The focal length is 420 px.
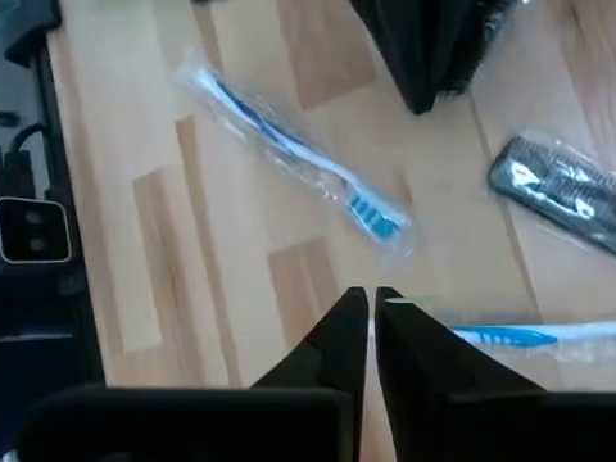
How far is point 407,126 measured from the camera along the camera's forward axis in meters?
0.218

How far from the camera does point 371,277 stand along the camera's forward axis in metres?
0.221

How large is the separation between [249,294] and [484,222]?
0.137 meters

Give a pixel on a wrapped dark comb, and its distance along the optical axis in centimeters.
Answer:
[614,218], 17.9 centimeters

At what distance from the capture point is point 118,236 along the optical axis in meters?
0.291

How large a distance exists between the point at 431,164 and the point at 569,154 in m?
0.063

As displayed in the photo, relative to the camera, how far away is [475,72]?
20.6 centimetres

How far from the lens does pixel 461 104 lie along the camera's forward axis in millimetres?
208

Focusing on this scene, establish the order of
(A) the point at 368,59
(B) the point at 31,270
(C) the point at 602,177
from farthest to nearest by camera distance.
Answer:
(B) the point at 31,270 → (A) the point at 368,59 → (C) the point at 602,177

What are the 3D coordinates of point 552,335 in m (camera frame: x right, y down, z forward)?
(0.113, 0.048, 0.184)

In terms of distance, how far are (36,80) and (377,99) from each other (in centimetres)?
27.2

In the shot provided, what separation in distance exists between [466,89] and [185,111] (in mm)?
174

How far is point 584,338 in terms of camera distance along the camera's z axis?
0.180 m

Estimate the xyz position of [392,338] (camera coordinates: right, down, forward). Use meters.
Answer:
(0.017, 0.022, 0.084)

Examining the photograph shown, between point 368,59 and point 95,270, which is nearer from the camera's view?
point 368,59

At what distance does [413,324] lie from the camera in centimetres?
8.1

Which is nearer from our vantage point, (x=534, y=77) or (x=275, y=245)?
(x=534, y=77)

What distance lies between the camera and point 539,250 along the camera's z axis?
19.0 cm
